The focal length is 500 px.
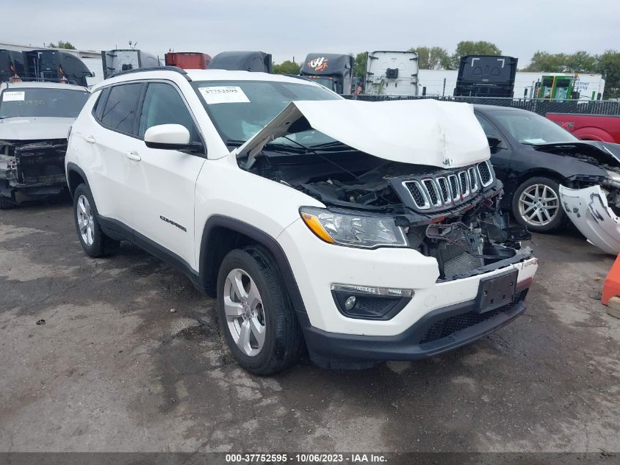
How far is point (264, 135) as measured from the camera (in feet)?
9.90

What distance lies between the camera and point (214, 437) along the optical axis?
105 inches

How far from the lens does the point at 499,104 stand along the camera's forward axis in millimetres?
14402

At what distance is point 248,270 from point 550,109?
13433mm

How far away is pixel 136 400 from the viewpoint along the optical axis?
9.78ft

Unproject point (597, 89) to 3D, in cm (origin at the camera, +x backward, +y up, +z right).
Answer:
(-3150, 895, 1796)

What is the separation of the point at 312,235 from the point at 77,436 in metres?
1.65

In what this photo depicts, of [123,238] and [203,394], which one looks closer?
[203,394]

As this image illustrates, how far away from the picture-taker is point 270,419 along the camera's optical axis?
2.81 metres

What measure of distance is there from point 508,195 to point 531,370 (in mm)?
3873

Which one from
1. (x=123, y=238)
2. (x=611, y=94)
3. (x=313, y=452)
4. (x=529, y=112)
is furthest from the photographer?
(x=611, y=94)

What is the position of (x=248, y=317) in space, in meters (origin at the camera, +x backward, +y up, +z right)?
(-3.13, -0.53, -0.38)

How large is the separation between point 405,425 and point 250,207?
1489 millimetres

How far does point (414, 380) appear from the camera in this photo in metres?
3.22

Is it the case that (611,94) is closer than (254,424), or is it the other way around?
(254,424)

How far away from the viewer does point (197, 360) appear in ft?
11.2

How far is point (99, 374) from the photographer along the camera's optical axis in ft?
10.7

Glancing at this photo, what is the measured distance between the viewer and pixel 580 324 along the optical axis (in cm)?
408

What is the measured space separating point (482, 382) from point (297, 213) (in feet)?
5.45

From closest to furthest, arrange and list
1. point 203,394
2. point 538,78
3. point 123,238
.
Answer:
1. point 203,394
2. point 123,238
3. point 538,78

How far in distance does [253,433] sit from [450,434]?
106 cm

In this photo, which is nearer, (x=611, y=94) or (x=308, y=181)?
(x=308, y=181)

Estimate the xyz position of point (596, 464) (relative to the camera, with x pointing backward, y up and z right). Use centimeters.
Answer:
(-250, -115, 142)
